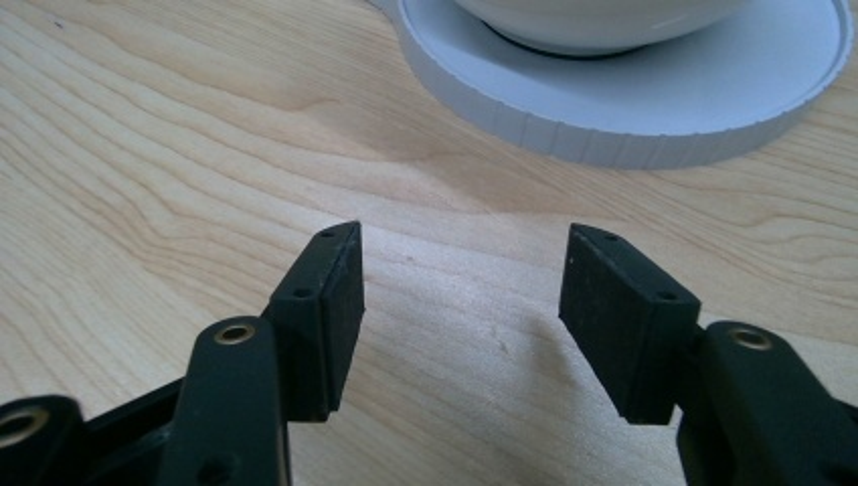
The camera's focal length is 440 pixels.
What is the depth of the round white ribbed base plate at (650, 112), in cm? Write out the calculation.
True span ≈ 13.1 cm
Edges: (423, 85), (828, 85)
Span in pixels = 828 - 423 = 405 px
Distance = focal length * true span / span in pixels = 440 * 13.1 / 405 = 14.2 cm
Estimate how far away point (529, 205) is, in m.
0.136
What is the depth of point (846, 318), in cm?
11.4
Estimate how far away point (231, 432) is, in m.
0.050
